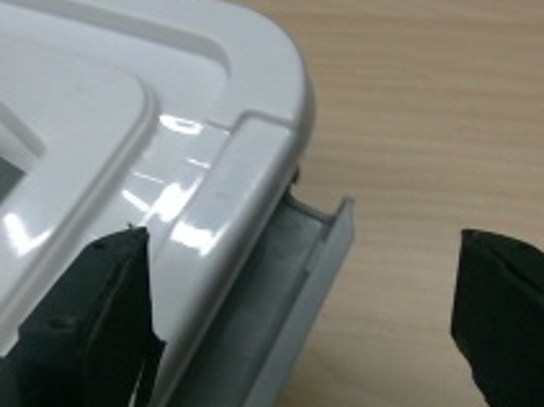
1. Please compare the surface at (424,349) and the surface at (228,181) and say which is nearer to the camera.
the surface at (228,181)
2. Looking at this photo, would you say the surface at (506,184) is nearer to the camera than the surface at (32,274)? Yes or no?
no
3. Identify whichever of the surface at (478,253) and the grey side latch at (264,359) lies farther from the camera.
the grey side latch at (264,359)
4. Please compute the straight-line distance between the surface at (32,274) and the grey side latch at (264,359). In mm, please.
66 mm
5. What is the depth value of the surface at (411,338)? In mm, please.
244 mm
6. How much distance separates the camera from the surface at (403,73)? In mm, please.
335 mm
